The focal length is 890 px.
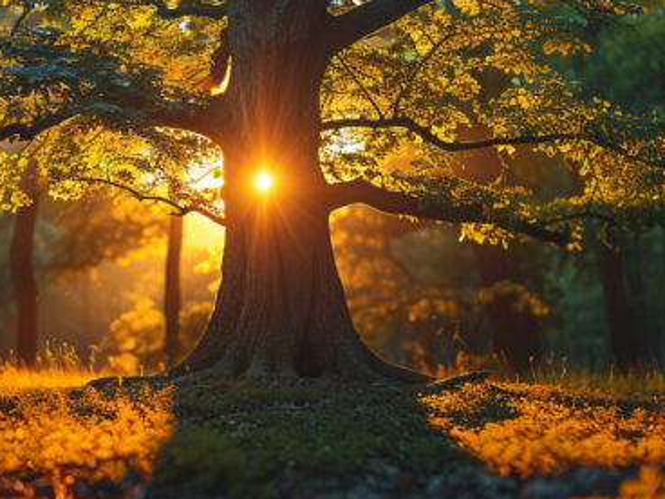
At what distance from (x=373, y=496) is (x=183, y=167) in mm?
8564

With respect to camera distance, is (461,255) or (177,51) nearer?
(177,51)

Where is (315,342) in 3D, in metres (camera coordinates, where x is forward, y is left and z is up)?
(10.22, 0.21, -1.07)

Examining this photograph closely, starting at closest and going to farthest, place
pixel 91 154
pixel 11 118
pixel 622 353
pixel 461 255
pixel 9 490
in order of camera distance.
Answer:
pixel 9 490, pixel 11 118, pixel 91 154, pixel 622 353, pixel 461 255

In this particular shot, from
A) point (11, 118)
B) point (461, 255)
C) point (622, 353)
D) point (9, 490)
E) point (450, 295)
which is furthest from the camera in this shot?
point (461, 255)

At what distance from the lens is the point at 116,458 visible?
4.90m

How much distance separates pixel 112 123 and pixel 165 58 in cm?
429

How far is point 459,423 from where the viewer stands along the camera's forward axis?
674cm

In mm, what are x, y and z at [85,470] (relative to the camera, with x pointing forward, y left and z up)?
(4754, 1353, -1213)

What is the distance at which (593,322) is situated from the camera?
1846 inches

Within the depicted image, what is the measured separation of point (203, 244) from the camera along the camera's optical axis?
26778 millimetres

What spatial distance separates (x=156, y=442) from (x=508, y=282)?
1265 cm

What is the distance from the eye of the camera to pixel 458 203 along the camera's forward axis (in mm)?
11250

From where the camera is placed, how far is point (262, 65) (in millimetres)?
10338

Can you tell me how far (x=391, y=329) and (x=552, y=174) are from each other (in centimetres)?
1253

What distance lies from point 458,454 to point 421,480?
0.58 meters

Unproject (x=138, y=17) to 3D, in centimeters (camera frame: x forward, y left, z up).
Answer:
(1290, 285, 339)

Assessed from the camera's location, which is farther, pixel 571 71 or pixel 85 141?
pixel 571 71

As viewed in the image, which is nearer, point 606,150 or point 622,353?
point 606,150

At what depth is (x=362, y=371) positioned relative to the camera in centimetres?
1000

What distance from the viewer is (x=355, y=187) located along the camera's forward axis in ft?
36.6

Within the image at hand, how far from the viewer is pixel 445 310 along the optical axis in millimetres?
24225

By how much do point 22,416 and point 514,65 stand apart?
27.5ft
